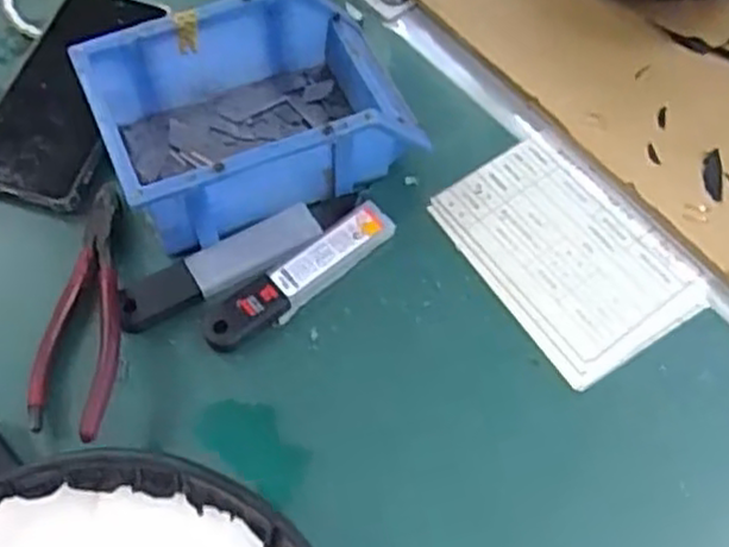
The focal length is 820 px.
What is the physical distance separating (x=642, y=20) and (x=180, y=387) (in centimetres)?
40.7

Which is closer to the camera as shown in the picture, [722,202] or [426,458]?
[426,458]

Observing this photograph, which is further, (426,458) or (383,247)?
(383,247)

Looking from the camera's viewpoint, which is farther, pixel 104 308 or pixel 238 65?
pixel 238 65

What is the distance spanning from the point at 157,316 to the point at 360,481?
150 millimetres

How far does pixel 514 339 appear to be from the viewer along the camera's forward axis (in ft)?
1.566

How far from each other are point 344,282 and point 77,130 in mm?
199

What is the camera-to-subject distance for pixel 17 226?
0.512 m

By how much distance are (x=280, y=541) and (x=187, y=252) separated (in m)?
0.197

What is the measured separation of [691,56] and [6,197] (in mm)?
465

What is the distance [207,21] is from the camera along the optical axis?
0.495 meters

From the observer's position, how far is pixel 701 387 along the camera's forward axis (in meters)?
0.466

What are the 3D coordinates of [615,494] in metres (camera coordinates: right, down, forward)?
(0.135, 0.119, 0.440)

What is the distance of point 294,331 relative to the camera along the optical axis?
476mm

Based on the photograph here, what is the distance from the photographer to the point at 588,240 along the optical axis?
507 millimetres

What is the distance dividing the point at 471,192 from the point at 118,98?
227 mm

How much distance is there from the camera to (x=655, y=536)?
43.0cm

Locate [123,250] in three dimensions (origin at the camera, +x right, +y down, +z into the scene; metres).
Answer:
(-0.146, -0.014, 0.498)

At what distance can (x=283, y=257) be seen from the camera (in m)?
0.487

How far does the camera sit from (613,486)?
44.2 centimetres

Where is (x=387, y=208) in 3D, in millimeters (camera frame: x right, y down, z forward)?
(14, -41, 516)
